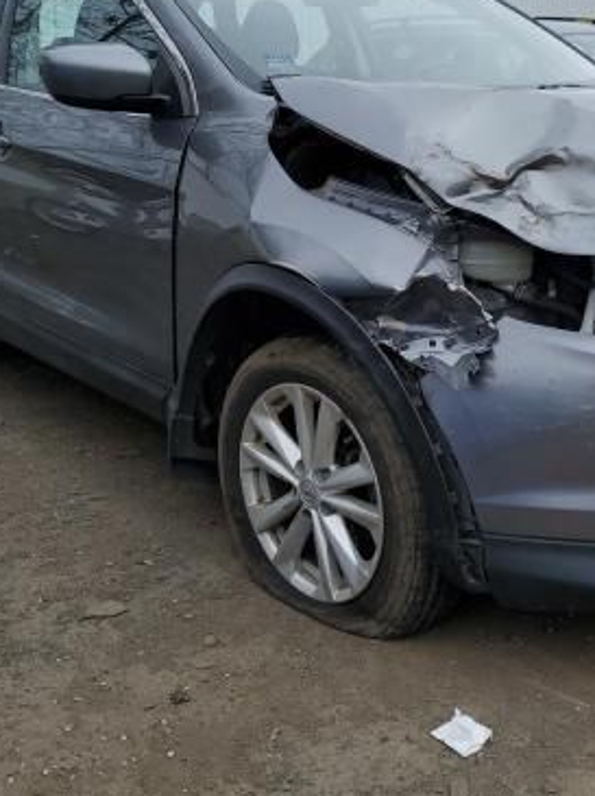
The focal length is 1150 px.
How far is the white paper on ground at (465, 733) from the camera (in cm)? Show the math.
Edges: (442, 723), (482, 750)
Actual span ≈ 10.4 cm
Span in the image = √((482 − 442)² + (750 − 723)²) = 48 px
Depth = focal length × actual span / span in the image = 1150 × 10.4 / 48 = 249.2 cm
